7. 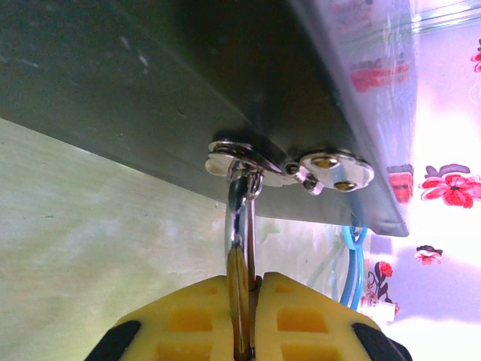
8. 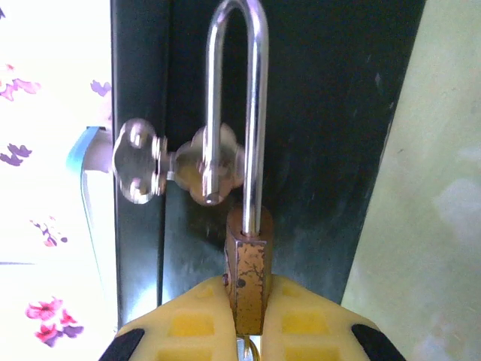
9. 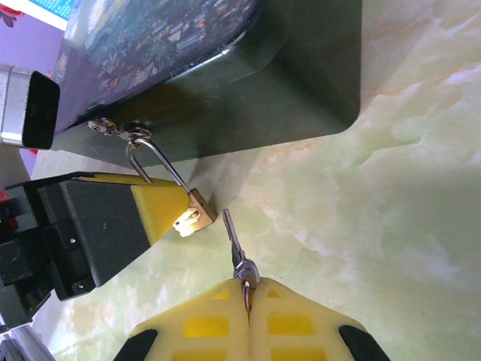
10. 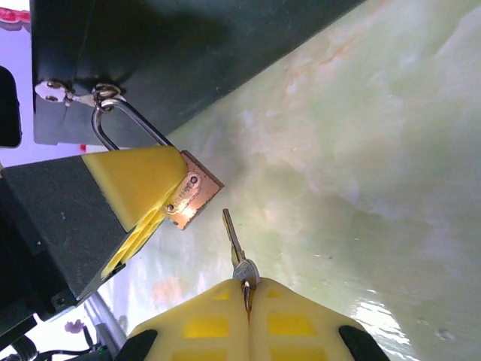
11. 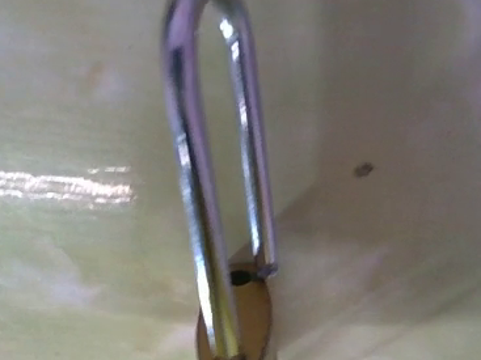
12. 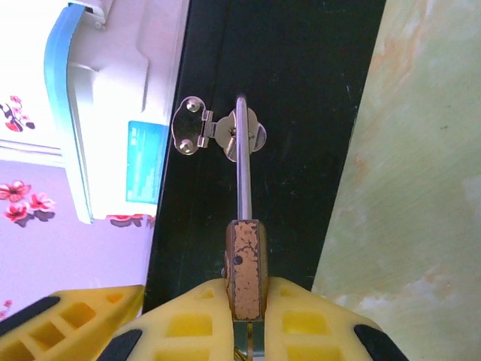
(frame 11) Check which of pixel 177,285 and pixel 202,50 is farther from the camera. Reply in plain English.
Pixel 177,285 lies farther out.
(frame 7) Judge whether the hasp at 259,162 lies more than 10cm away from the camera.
no
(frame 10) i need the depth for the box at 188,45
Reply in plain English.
11.1cm.
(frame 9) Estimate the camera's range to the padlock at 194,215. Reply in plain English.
Roughly 19.5cm.
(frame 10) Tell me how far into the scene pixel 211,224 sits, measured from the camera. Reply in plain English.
Depth: 17.9cm.
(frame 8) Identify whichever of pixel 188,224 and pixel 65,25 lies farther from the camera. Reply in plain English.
That's pixel 65,25.
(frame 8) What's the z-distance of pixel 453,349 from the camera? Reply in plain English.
Roughly 6.9cm from the viewpoint.
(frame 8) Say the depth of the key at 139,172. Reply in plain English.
Somewhere near 9.3cm.
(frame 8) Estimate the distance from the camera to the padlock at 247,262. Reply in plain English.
Depth: 7.8cm.
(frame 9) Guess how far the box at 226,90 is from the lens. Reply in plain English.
I'd say 12.0cm.
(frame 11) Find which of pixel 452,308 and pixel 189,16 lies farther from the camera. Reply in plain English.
That's pixel 452,308.
